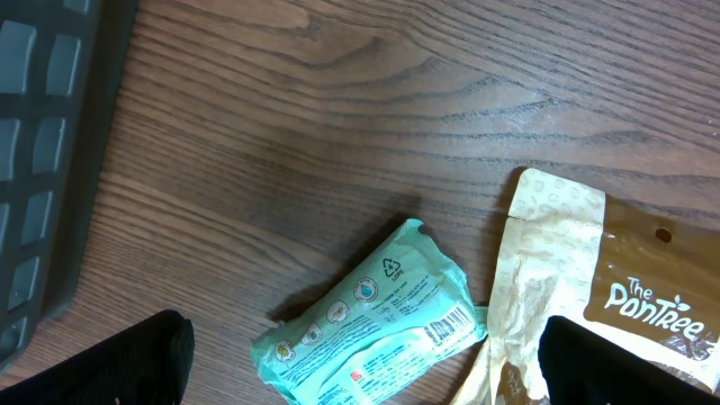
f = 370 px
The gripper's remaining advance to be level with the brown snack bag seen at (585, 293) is 64 millimeters.
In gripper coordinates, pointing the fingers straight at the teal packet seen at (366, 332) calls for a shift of 3 millimeters to the right and 77 millimeters down.
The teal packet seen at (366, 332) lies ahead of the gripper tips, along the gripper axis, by 76 millimeters.
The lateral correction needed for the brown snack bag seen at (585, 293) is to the right.
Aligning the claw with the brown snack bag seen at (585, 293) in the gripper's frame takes 106 millimeters to the right and 41 millimeters down.
